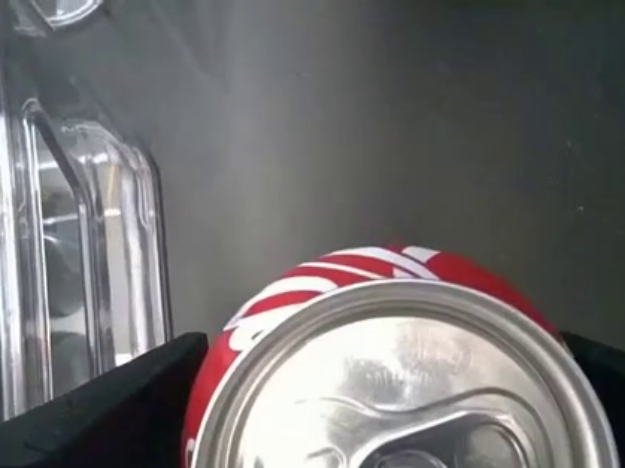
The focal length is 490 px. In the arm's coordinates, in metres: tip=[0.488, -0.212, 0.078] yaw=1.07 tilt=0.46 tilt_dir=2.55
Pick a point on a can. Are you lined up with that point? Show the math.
Can: at (397, 415)
Spot straight below the gripper: (381, 357)
Gap right in the picture ≈ -0.004 m
Gap up in the picture ≈ -0.005 m
Picture right, in the arm's axes = (cos(yaw), sin(yaw)) = (cos(1.07), sin(1.07)) = (0.480, 0.877)
Picture up, in the arm's axes = (-sin(yaw), cos(yaw)) = (-0.877, 0.480)
Move = gap right × picture right + gap up × picture up = -0.004 × (0.480, 0.877) + (-0.005) × (-0.877, 0.480) = (0.002, -0.006) m
Goal = tip + move = (0.488, -0.212) + (0.002, -0.006) = (0.490, -0.218) m
Distance to move = √(0.002² + (-0.006)²) = 0.006 m
Lined up (within 0.02 m)? 0.006 < 0.02, so yes
